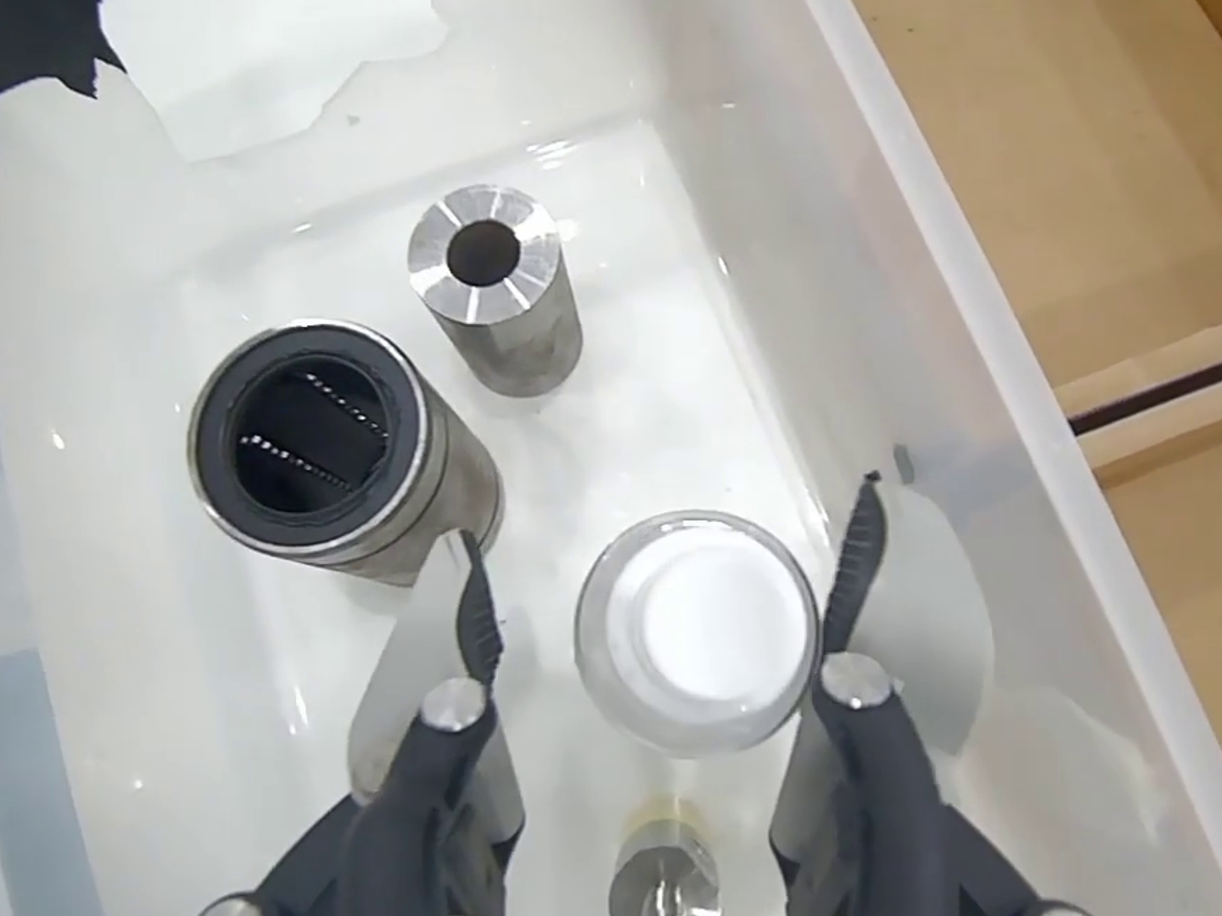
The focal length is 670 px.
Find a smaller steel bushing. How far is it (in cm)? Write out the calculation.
Location: (495, 279)
Endpoints: (443, 198), (569, 374)
Apparent span = sqrt((569 - 443)^2 + (374 - 198)^2) = 216 px
Real span: about 5.7 cm
Distance from the camera = focal length * real span / apparent span = 670 * 5.7 / 216 = 17.7 cm
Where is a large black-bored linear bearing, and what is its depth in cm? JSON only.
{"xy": [326, 449], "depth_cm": 17.2}
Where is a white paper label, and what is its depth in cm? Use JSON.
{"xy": [263, 61], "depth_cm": 16.4}
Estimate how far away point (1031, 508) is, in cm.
11.3
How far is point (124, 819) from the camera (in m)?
0.187
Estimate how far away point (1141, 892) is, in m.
0.118
